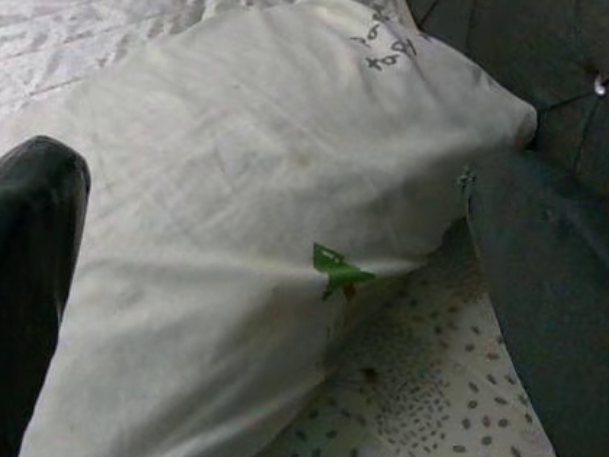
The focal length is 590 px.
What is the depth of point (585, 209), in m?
0.074
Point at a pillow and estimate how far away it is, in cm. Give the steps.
Location: (277, 153)
Opposite edges: (79, 85), (261, 446)
Apparent size = √((261 − 79)² + (446 − 85)²) = 404 px
Real size ≈ 29.7 cm
Depth = focal length × real size / apparent size = 590 × 29.7 / 404 = 43.4 cm
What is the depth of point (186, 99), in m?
0.446
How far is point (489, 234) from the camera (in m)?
0.094
